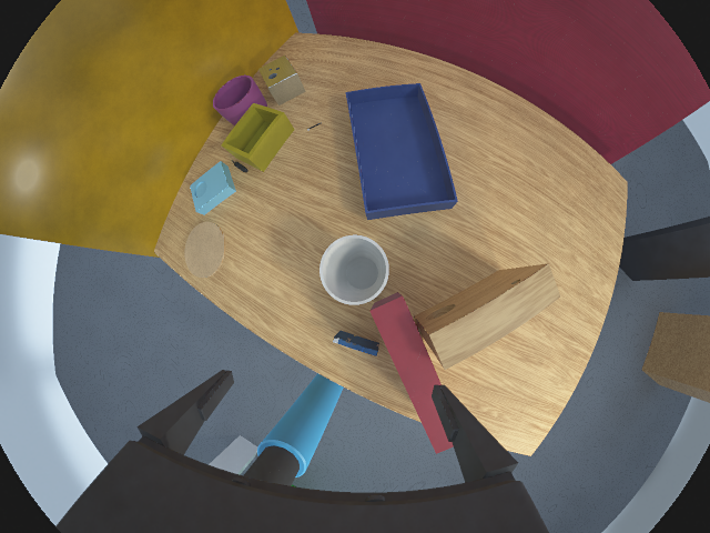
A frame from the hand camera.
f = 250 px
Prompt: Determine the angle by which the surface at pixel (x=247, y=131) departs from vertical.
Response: about 1 degree

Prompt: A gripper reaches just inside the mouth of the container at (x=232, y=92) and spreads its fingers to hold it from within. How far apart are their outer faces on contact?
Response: about 7.6 centimeters

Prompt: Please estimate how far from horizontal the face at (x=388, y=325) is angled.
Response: about 0 degrees

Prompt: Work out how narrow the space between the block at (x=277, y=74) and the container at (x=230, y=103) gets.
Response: about 1.5 centimeters

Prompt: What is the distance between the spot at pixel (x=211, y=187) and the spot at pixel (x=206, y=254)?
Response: about 11.4 centimeters

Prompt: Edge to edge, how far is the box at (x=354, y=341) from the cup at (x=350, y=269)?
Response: about 5.4 centimeters

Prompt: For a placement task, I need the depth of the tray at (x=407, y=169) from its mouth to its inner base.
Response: about 3.1 centimeters

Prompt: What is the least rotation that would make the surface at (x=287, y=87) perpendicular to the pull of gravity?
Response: about 90 degrees

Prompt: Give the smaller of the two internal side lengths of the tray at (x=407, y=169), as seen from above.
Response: about 11.5 centimeters

